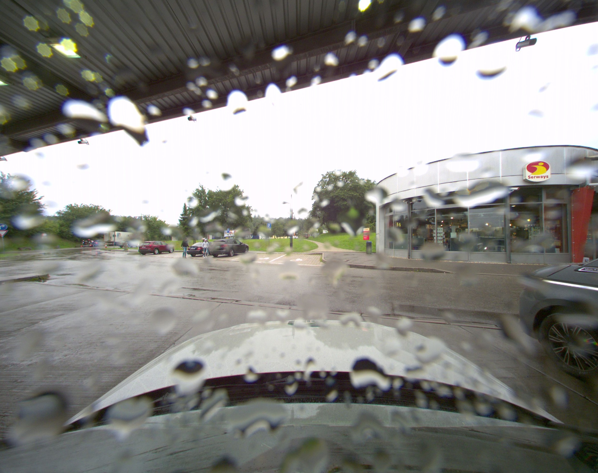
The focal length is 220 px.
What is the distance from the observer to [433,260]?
1247 cm

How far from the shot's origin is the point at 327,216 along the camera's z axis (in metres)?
52.1

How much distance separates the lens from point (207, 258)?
19278 mm

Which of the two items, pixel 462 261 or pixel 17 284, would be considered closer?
pixel 17 284

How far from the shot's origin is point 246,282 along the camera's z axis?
25.2 feet

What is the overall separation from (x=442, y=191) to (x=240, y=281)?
11.3 meters

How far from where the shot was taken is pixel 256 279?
8.41 metres

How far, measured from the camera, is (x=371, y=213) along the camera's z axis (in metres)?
41.8

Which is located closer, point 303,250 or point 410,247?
point 410,247

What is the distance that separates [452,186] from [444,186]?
38cm

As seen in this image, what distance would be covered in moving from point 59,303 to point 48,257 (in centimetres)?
5592

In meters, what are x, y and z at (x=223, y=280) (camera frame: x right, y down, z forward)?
(-2.88, 1.63, 8.07)

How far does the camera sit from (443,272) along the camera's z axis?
917 cm

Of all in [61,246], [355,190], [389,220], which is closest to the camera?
[389,220]

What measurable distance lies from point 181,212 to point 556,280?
5347 centimetres

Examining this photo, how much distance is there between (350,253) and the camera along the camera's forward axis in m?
18.1

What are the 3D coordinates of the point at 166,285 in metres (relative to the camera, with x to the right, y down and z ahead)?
(-4.62, 1.67, 7.57)

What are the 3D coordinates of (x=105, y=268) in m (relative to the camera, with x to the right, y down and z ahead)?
(-10.76, 1.81, 12.15)

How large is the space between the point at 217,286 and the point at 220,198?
48138 millimetres

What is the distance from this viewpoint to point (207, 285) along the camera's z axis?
7.22m

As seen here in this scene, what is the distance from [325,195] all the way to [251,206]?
19.8 meters

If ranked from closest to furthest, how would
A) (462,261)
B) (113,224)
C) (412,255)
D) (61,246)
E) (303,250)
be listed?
(462,261), (412,255), (303,250), (61,246), (113,224)

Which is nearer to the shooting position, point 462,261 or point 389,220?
point 462,261
